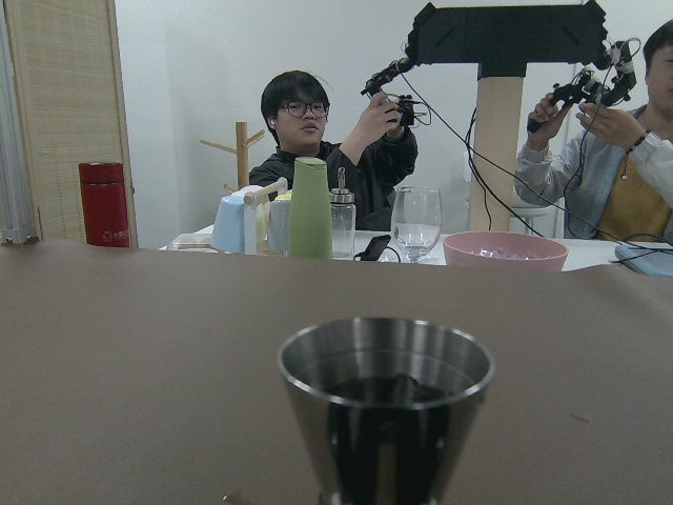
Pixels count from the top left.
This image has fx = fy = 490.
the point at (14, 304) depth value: 500 mm
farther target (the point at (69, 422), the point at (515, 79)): The point at (515, 79)
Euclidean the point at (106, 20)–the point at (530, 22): 1397 mm
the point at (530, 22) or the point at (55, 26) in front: The point at (530, 22)
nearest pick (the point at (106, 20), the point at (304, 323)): The point at (304, 323)
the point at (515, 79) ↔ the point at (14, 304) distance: 1074 mm
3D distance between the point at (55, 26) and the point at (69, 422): 1597 mm
